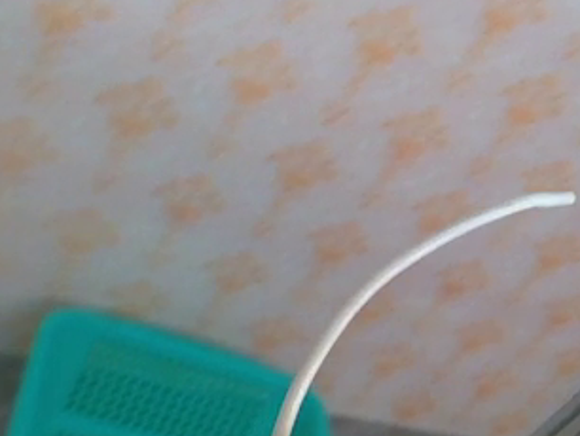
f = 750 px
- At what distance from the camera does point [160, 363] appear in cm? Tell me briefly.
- Close to 64.1 centimeters.
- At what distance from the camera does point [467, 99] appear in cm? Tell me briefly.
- Close to 59.0 centimeters.
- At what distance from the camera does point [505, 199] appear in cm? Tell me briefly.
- Close to 66.7 centimeters.
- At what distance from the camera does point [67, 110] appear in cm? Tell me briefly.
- Close to 53.2 centimeters.
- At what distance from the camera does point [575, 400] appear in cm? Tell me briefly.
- Close to 89.4 centimeters.
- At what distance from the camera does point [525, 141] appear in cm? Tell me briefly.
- Close to 62.7 centimeters.
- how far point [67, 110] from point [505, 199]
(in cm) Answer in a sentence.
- It comes to 38.0 centimeters.
